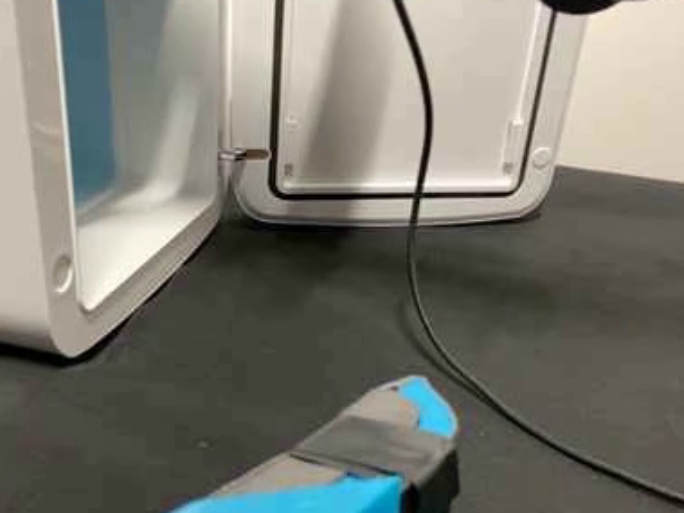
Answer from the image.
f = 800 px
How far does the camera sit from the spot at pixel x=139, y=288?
48.1 cm.
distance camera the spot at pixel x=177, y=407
38.6 cm.
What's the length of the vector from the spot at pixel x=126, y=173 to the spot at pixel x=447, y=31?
26.0 cm.
